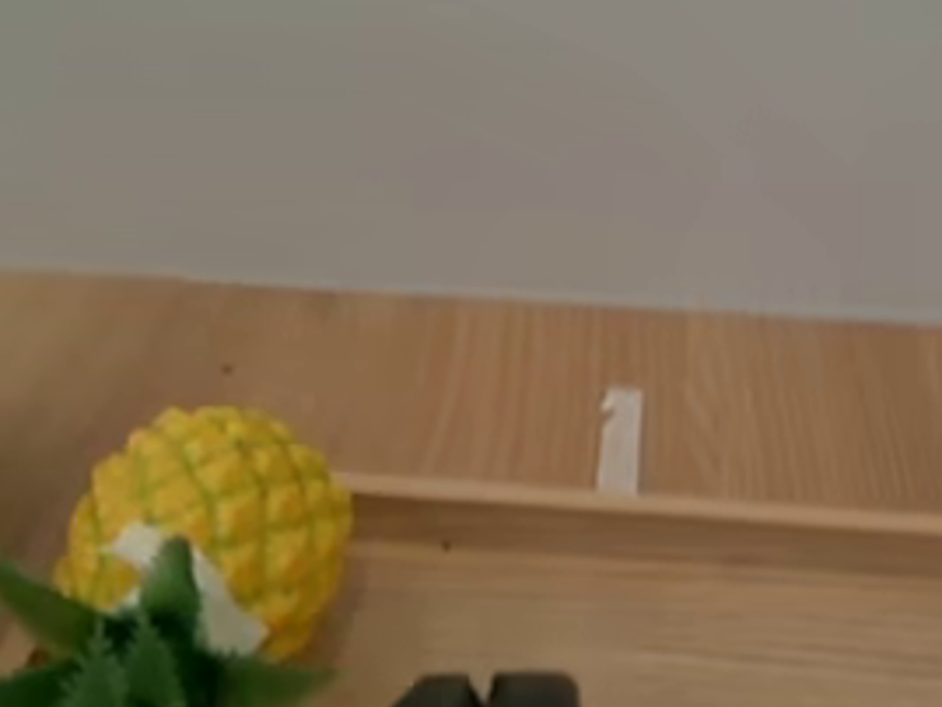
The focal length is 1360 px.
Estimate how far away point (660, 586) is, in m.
0.348
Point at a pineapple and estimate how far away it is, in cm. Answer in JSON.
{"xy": [222, 519], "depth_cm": 27.8}
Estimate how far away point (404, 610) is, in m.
0.335
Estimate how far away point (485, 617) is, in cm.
33.4
